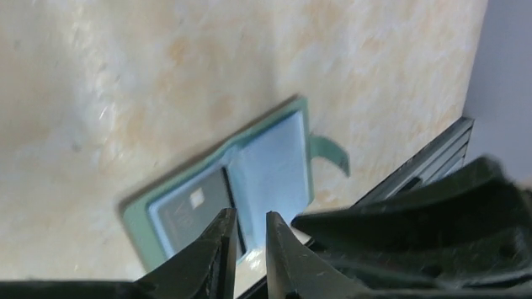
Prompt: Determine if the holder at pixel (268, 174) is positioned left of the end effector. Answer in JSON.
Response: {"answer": false}

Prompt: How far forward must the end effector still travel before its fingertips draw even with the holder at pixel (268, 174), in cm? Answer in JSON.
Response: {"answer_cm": 9.2}

